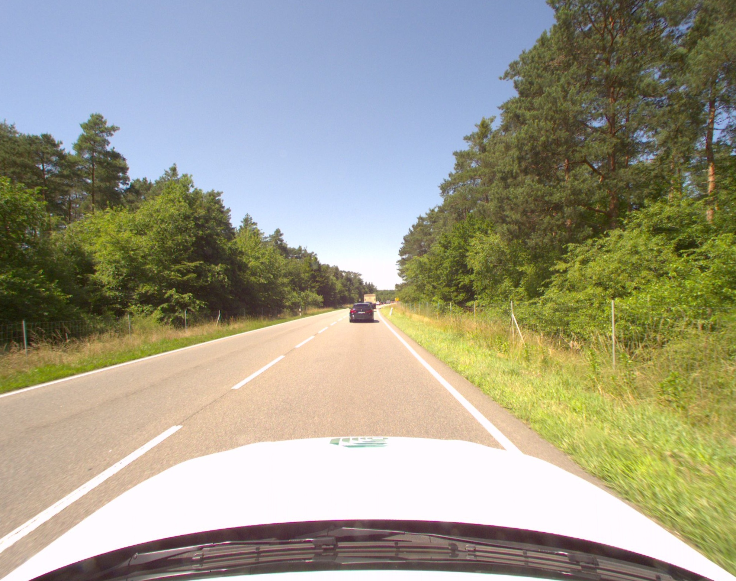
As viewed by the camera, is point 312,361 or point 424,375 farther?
point 312,361

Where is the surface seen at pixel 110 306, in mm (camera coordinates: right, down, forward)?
(-17853, 1105, 24334)

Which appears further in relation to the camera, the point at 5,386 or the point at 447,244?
the point at 447,244

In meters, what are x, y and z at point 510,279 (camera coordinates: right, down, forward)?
(8.96, -0.67, 23.12)

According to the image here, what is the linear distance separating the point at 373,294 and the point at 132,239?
186 feet

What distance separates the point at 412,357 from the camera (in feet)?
32.4

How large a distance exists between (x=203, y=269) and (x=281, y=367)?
885 inches

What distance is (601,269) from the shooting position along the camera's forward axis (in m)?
13.3

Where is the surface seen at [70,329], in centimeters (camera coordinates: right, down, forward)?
(-1469, 191, 1724)

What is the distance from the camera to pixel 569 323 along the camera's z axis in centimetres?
1368

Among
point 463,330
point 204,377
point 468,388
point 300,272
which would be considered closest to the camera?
point 468,388

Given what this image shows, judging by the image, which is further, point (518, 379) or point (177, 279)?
point (177, 279)

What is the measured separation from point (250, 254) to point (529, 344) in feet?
112

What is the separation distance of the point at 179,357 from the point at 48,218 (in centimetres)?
1573

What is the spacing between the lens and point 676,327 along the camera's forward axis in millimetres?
7728

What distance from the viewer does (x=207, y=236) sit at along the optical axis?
29.6 metres

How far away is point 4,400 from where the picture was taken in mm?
5783

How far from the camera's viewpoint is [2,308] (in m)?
16.4

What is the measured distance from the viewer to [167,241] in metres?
27.0

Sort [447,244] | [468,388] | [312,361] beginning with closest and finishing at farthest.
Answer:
[468,388] → [312,361] → [447,244]

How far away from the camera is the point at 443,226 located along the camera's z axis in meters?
49.4

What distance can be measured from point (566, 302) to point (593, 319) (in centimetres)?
156

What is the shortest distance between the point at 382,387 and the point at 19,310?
1955cm
